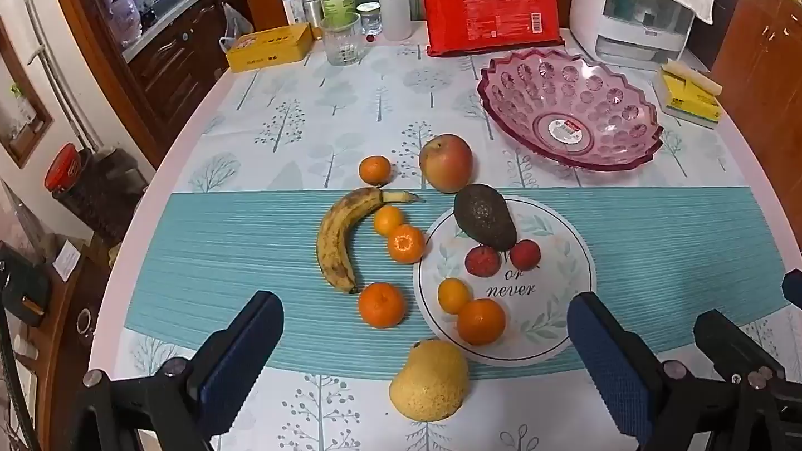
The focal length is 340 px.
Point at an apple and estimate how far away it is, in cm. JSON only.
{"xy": [446, 161], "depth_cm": 38.9}
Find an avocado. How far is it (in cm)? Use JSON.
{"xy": [485, 216], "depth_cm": 35.0}
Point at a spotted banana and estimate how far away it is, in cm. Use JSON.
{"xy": [340, 236], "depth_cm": 36.2}
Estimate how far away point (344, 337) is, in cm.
32.0
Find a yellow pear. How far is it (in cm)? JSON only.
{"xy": [430, 381], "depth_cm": 23.4}
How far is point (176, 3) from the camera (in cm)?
116.7
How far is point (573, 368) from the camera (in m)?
0.286
